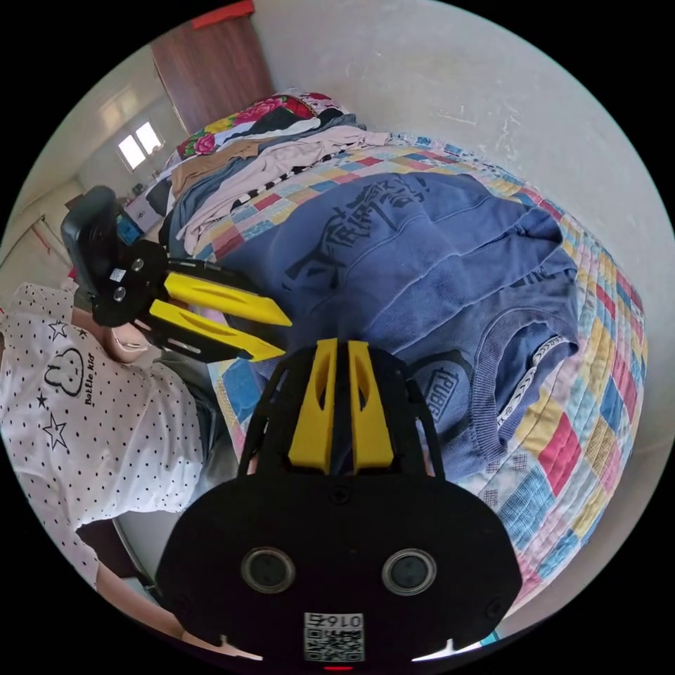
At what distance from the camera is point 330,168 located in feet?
1.62

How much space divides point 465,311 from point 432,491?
0.20 meters

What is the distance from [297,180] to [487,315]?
2.065ft

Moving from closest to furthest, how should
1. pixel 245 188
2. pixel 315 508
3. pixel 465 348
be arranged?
pixel 315 508
pixel 465 348
pixel 245 188

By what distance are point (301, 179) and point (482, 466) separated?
749 millimetres

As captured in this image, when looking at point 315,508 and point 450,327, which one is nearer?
point 315,508

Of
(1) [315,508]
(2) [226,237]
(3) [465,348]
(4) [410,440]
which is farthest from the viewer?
(2) [226,237]

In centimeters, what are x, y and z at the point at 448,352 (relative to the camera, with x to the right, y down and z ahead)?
(10.5, 1.0, 17.3)

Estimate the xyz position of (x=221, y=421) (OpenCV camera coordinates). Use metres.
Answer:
(-0.294, 0.198, 0.422)

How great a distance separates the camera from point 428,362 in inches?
6.84

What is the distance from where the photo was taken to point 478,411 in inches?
5.85

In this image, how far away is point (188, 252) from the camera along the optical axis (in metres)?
0.44

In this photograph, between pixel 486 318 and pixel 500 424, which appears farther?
pixel 486 318

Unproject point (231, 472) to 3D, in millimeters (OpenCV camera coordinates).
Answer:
(-224, 271, 323)

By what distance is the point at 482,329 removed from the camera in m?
0.18

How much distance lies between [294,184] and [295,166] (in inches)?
5.58

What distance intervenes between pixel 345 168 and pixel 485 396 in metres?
0.69

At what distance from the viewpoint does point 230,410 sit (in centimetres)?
21.8

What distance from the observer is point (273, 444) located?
6.2 centimetres

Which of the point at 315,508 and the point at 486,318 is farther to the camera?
the point at 486,318

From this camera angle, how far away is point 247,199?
468 mm

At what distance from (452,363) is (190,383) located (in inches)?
22.88

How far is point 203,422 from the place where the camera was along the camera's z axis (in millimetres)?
385
